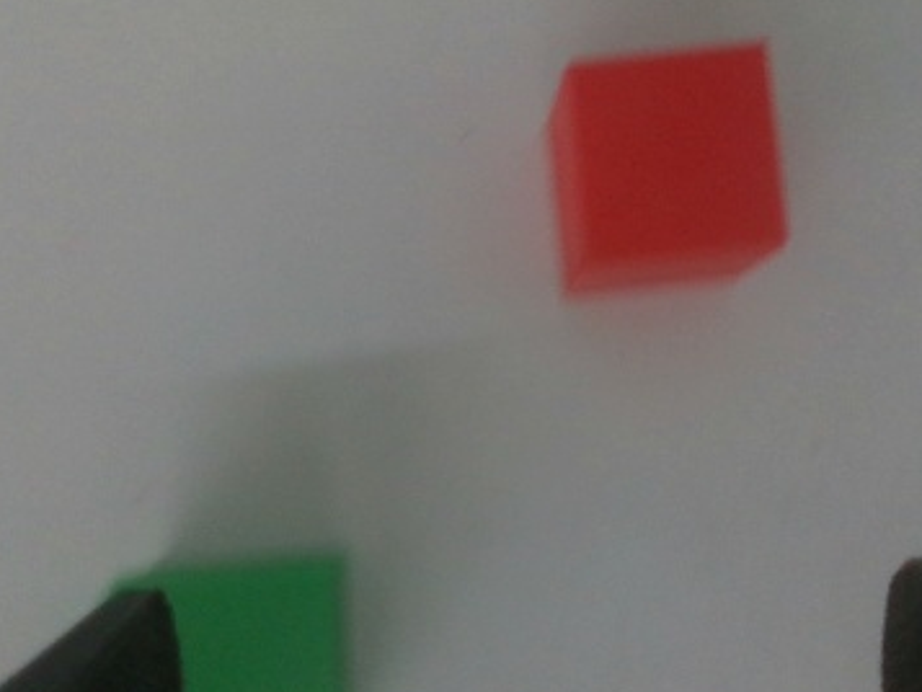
> Is the red cube at x=659, y=122 on the left or right of the gripper as seen in the photo? Tell me briefly.
Right for the red cube at x=659, y=122.
> Work out how far the gripper fingertips are from the green cube at x=259, y=610. A rough figure will do. Tell me briefly.
approx 6 in
> Still short of the red cube at x=659, y=122 after the jaws advance 2.8 in straight ahead? Answer yes or no.
yes
